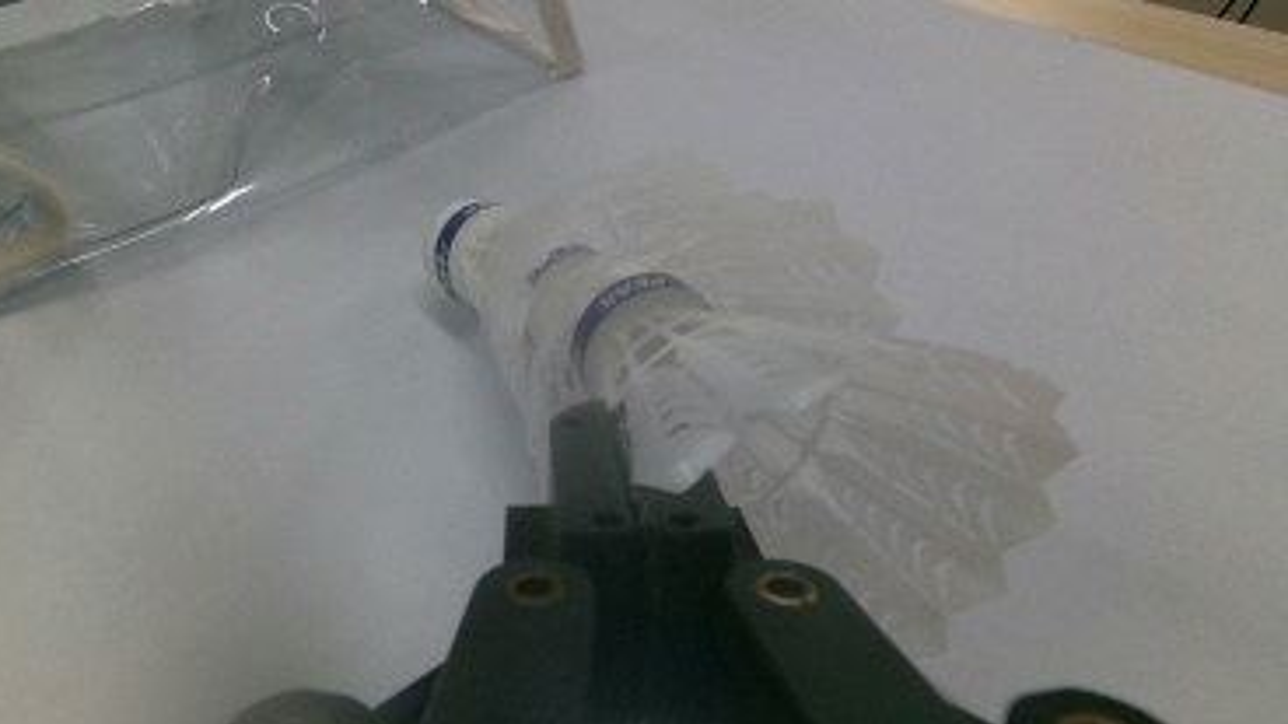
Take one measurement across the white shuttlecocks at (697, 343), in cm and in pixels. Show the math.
True size ≈ 14.2 cm
Endpoints: (440, 216), (1048, 518)
Size in pixels = √((1048 − 440)² + (518 − 216)²) = 679 px
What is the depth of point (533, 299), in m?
0.156
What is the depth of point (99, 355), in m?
0.198
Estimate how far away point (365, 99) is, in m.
0.280
